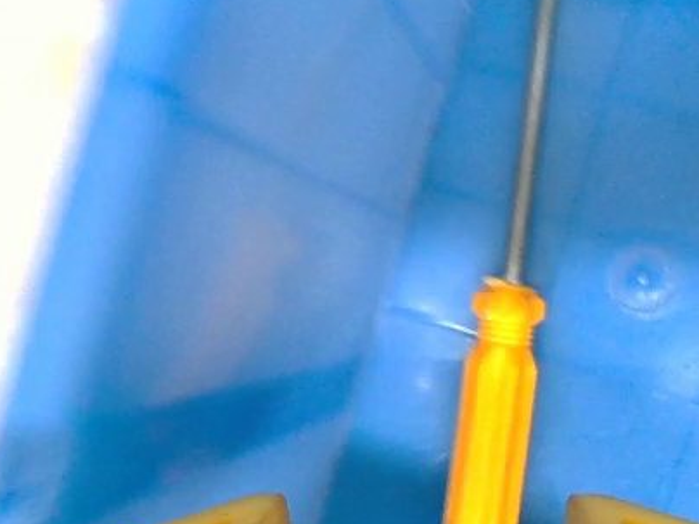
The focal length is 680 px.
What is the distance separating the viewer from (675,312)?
16.0 cm

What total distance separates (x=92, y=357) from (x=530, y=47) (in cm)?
13.6

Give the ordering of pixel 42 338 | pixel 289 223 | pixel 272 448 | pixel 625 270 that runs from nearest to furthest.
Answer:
pixel 42 338, pixel 289 223, pixel 272 448, pixel 625 270

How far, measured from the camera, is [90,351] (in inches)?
3.25

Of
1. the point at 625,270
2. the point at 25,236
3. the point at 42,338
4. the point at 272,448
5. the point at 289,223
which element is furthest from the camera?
the point at 25,236

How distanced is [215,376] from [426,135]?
0.094 m

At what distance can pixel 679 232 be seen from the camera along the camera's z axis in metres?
0.160

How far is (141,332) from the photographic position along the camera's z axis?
0.295 feet

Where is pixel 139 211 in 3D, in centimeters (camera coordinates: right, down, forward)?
(-2.4, -0.6, 8.3)

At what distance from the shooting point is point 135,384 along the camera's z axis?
0.092 metres

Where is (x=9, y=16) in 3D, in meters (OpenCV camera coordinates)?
(-0.108, -0.078, 0.229)

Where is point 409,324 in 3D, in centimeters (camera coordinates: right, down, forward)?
(1.6, 1.7, 18.1)

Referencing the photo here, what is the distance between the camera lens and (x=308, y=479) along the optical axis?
173 millimetres

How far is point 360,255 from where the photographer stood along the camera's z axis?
0.158m

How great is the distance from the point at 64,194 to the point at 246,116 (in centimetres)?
2.8

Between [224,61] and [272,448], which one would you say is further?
[272,448]

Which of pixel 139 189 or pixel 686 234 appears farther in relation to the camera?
pixel 686 234

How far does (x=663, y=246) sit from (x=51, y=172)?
181 millimetres

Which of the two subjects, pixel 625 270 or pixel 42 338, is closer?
pixel 42 338

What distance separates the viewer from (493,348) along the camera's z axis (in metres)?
0.158

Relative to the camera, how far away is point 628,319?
16.3 cm

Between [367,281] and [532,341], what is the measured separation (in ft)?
0.147

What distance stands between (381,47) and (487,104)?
0.171 feet
